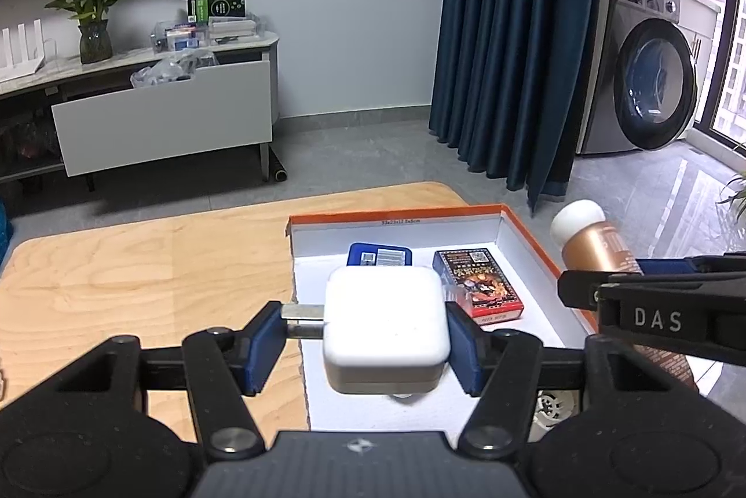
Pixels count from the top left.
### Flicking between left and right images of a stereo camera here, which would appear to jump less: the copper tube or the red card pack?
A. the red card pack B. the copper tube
A

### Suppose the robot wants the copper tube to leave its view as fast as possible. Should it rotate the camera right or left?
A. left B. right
A

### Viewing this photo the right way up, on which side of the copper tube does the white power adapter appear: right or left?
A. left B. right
A

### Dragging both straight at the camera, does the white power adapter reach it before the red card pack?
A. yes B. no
A

